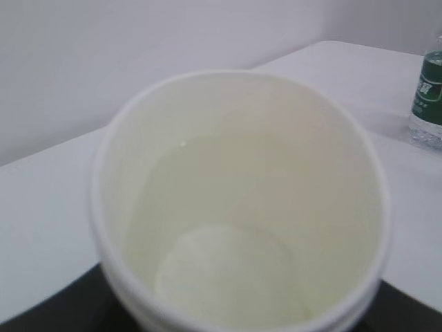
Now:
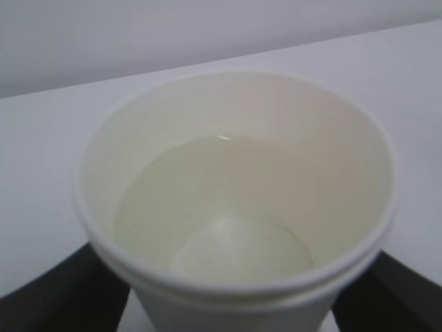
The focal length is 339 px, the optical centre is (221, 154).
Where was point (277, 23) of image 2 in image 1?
[22, 131]
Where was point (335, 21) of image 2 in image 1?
[94, 114]
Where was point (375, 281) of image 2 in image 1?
on the gripper
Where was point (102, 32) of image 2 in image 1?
out of view
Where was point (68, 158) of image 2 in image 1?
out of view
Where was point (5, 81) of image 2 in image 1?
out of view
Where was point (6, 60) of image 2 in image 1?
out of view
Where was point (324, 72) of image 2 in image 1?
[67, 181]
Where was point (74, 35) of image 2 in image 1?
out of view
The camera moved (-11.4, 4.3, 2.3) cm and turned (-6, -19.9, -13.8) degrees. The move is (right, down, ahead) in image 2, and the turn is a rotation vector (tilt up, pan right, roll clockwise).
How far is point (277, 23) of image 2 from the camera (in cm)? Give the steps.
Match in image 1: (22, 131)
Lens distortion: small
Corrected for the turn = (22, 131) rotated by (6, 19.9, 13.8) degrees = (169, 71)
Disparity in x = 169 - 277 = -108 px
Pixels from centre = 169 - 221 = -52 px
Depth = (focal length * move right - pixels from centre * move ahead) / disparity = (339 * (-11.4) - (-52) * 2.3) / (-108) = (-3864.6 - (-119.6)) / (-108) = -3745 / (-108) = 34.7 cm
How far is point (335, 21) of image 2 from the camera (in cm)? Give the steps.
Match in image 1: (94, 114)
Lens distortion: small
Corrected for the turn = (94, 114) rotated by (6, 19.9, 13.8) degrees = (232, 67)
Disparity in x = 232 - 335 = -103 px
Pixels from centre = 232 - 221 = 11 px
Depth = (focal length * move right - pixels from centre * move ahead) / disparity = (339 * (-11.4) - 11 * 2.3) / (-103) = (-3864.6 - 25.3) / (-103) = -3889.9 / (-103) = 37.8 cm
